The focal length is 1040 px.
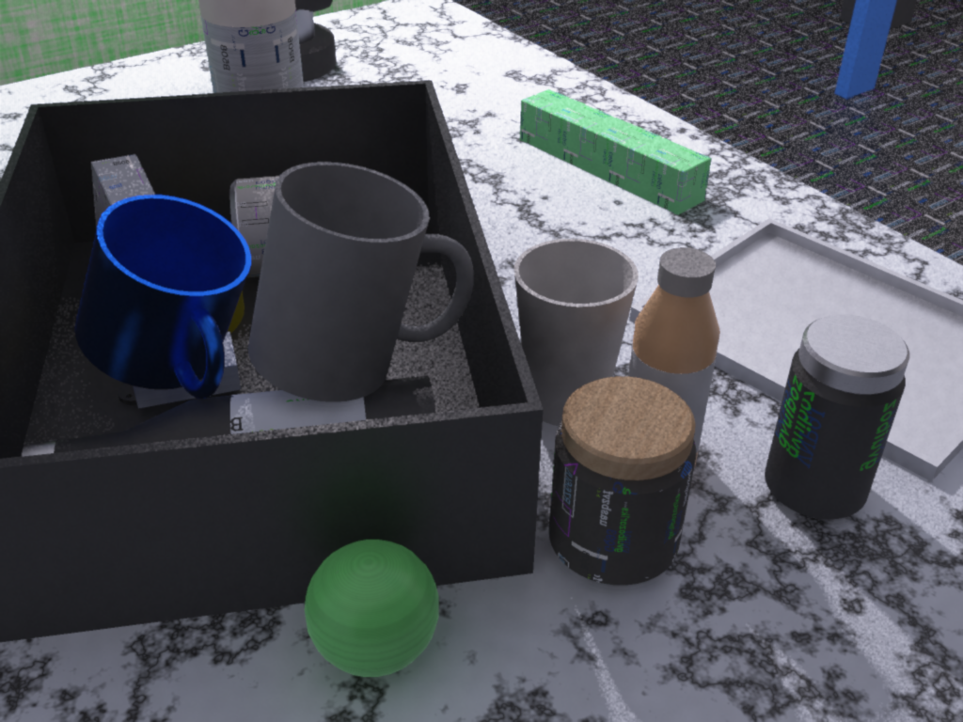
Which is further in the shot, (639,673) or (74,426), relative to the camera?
(74,426)

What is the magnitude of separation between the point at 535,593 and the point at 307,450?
0.517 feet

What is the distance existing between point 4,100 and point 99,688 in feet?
2.468

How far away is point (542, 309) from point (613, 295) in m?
0.070

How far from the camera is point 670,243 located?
853 mm

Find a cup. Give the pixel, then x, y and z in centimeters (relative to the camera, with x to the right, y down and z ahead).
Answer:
(572, 330), at (5.4, -1.8, 61.4)

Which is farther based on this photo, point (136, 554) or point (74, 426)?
point (74, 426)

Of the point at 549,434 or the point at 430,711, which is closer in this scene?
the point at 430,711

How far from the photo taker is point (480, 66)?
1140 mm

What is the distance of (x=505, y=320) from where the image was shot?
561 millimetres

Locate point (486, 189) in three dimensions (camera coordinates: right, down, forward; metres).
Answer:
(0.005, -0.152, 0.922)

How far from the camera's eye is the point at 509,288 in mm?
799

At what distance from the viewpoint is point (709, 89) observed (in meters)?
3.009

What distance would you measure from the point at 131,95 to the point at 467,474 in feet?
2.404

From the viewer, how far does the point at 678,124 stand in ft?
3.377

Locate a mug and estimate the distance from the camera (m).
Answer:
(150, 316), 0.583 m

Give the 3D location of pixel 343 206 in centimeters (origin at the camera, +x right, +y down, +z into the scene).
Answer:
(-7.9, -8.9, 59.9)

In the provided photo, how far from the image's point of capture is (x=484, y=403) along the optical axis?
65.7 centimetres

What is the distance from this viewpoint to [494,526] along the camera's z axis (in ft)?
1.800
